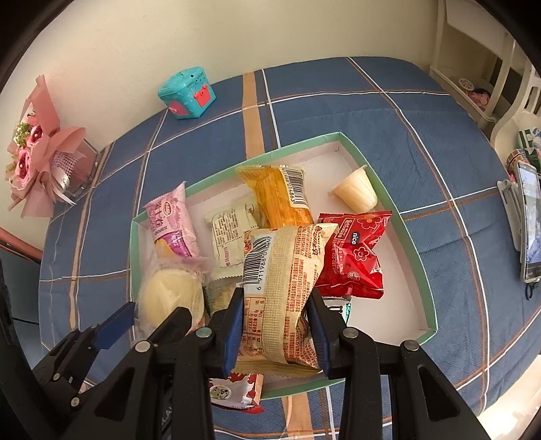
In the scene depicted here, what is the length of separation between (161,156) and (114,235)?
0.159 m

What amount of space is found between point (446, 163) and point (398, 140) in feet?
0.255

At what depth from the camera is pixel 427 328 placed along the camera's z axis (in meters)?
0.138

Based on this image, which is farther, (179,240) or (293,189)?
(179,240)

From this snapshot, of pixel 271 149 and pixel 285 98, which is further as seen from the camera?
pixel 285 98

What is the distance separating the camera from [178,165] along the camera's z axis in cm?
28.6

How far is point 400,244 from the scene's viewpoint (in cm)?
17.3

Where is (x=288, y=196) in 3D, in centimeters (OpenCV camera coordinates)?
(1.2, -3.4, 17.0)

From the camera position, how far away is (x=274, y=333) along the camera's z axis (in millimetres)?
93

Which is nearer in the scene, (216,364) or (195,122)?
(216,364)

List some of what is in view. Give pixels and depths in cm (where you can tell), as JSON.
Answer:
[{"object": "yellow packet", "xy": [281, 196], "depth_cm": 17.2}, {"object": "jelly cup", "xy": [355, 193], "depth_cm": 17.9}, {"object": "barcode", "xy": [257, 260], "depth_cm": 11.6}, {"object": "red packet", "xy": [355, 254], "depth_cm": 15.2}, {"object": "stand", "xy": [510, 216]}]

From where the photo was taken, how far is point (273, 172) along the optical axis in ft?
0.600

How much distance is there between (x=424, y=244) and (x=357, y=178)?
10.1cm

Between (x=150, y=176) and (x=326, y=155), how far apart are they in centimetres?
27.9

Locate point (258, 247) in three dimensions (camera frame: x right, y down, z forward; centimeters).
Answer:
(-0.9, 0.6, 12.2)

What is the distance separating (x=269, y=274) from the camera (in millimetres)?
107

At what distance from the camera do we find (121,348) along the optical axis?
20.9 centimetres

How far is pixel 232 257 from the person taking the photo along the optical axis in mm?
195
